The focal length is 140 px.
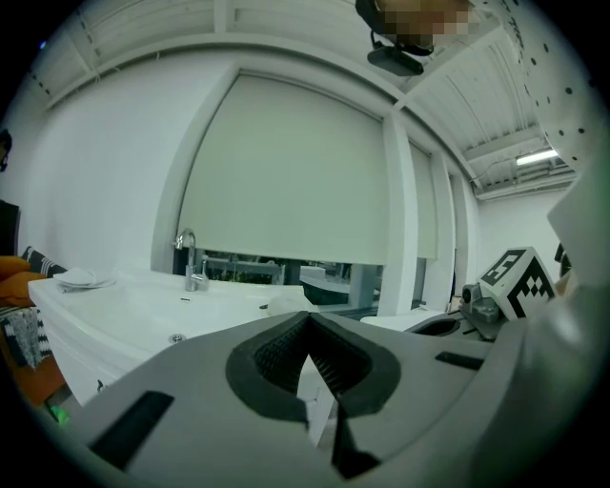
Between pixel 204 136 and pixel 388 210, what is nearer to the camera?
pixel 204 136

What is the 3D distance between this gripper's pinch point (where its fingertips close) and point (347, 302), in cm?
166.5

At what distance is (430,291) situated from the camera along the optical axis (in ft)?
4.791

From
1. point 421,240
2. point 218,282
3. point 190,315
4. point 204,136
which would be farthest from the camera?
point 421,240

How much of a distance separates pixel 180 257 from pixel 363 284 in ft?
5.265

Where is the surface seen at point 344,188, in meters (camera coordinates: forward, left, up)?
(1.023, -0.289, 0.401)

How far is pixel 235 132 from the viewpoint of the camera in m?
0.792

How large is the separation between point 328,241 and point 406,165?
1067mm

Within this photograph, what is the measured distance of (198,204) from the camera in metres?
0.725

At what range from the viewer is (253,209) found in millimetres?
824

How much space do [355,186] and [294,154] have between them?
511 mm

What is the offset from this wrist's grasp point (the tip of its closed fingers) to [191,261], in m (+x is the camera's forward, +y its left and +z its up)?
(0.398, 0.489, -0.031)

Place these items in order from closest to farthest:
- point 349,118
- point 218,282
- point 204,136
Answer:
1. point 218,282
2. point 204,136
3. point 349,118

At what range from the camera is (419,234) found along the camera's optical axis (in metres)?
1.329

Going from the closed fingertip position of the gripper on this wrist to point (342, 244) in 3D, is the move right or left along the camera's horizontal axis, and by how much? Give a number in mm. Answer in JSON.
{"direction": "right", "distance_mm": 251}

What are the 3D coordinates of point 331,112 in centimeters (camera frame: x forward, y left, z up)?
(103.0, -22.6, 116.0)

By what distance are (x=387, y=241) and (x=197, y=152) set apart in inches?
62.19

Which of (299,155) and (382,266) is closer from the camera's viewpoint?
(299,155)

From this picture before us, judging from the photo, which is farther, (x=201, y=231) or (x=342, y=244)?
(x=342, y=244)

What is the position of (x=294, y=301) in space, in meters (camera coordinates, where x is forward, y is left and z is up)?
(0.449, 0.039, -0.196)

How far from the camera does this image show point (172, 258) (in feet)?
2.239

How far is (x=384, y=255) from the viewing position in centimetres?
112.6

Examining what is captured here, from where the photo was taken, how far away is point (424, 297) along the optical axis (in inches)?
59.55

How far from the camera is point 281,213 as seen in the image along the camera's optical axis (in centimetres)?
87.6

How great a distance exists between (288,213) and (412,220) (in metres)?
1.030

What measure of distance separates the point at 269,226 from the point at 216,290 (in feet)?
1.496

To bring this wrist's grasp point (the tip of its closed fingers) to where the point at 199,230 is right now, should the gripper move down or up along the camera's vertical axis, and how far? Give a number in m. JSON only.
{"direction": "up", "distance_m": 0.120}
